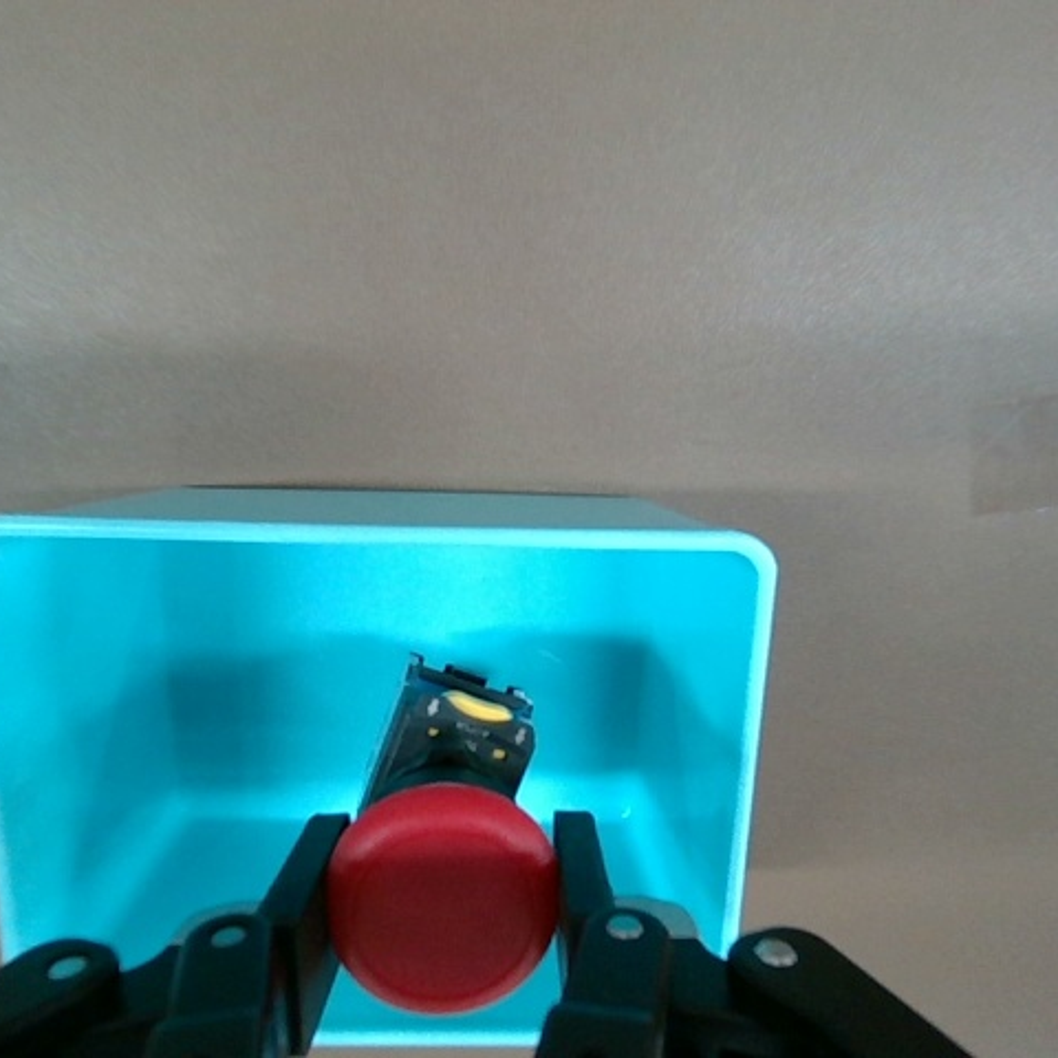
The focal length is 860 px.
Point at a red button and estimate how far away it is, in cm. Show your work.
Position in the image: (441, 880)
Edge pixels: (443, 783), (443, 1012)
Span in the image = 1012 - 783 = 229 px
True span ≈ 3.5 cm
Depth = focal length * true span / span in the image = 860 * 3.5 / 229 = 13.1 cm
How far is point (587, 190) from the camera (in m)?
0.20
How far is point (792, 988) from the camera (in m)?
0.10
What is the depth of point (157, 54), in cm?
19.0
